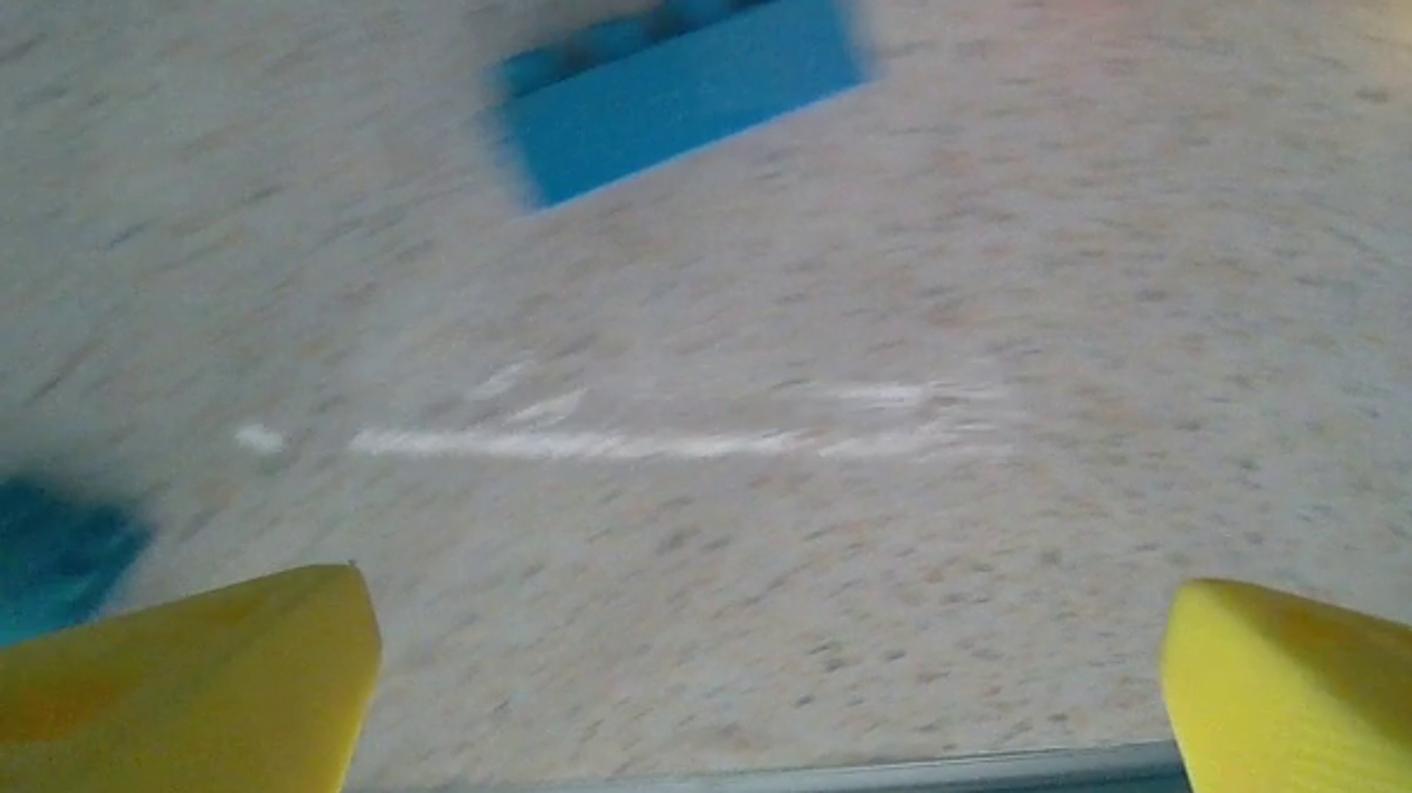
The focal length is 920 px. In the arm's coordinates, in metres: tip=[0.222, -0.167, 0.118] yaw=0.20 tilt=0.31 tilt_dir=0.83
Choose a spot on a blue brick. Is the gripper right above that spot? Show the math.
Blue brick: pixel (678, 81)
Where the gripper would land: (641, 303)
Gap right in the image: about 0.005 m
Gap up in the image: about 0.048 m
Image right, in the arm's axes = (cos(yaw), sin(yaw)) = (cos(0.20), sin(0.20)) = (0.980, 0.199)
Image up, in the arm's axes = (-sin(yaw), cos(yaw)) = (-0.199, 0.980)
Move = gap right * image right + gap up * image up = 0.005 * (0.980, 0.199) + 0.048 * (-0.199, 0.980) = (-0.005, 0.048) m
Goal = tip + move = (0.222, -0.167) + (-0.005, 0.048) = (0.217, -0.119) m
Length of the move = sqrt((-0.005)^2 + 0.048^2) = 0.048 m
Lined up (within 0.02 m)? 0.048 >= 0.02, so no
